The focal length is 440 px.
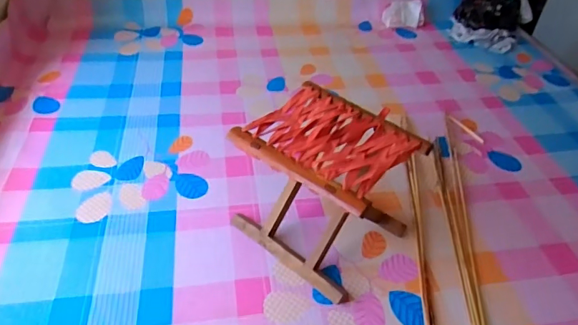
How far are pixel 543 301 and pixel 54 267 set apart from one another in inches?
37.45

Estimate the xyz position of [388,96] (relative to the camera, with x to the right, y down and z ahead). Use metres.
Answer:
(0.288, -0.190, 1.288)

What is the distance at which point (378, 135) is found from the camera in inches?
30.71

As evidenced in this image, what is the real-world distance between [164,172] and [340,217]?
17.54 inches

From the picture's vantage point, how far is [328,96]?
2.793ft

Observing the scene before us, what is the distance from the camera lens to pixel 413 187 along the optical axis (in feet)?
3.34

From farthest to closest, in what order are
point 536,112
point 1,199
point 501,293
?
point 536,112 → point 1,199 → point 501,293

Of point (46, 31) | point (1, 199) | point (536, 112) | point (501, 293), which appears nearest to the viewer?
point (501, 293)

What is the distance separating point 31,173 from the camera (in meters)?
1.00

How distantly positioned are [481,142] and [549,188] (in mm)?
208

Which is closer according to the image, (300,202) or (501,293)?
(501,293)

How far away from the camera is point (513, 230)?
0.95 m

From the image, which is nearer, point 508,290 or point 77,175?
point 508,290

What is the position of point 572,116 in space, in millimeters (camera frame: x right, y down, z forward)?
(790, -129, 1234)

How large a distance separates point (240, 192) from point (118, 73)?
0.59m

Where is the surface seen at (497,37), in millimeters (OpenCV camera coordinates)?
(695, -416, 1477)

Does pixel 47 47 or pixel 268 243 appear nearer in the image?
pixel 268 243

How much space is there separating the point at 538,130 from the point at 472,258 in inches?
21.96

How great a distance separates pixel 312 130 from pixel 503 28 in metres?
1.04

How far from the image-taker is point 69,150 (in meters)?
1.05

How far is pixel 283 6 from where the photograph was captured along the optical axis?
157.9 centimetres

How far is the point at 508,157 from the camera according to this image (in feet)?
3.63

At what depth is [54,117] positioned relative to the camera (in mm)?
1136
